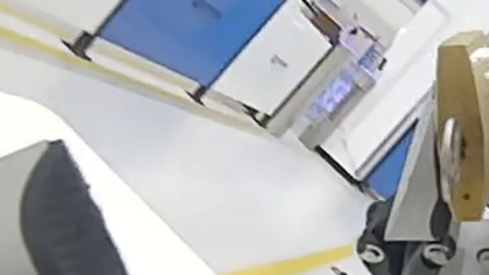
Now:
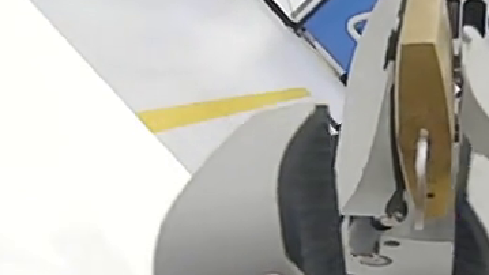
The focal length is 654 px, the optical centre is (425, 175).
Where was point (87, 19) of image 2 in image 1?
[166, 194]
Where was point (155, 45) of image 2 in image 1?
[229, 213]
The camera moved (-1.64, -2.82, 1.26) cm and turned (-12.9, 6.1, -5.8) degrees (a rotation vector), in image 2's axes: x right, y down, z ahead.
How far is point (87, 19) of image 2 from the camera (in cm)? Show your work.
Match in image 1: (166, 194)
Lens distortion: too large to triangulate
Depth by eye ≈ 250.2 cm
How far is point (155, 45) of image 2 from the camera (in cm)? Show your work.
Match in image 1: (229, 213)
Lens distortion: small
Corrected for the turn = (229, 213) rotated by (12.9, -6.1, 5.8) degrees = (151, 38)
Disparity in y = 38 - 45 = -7 px, too small to triangulate
Depth by eye ≈ 296.2 cm
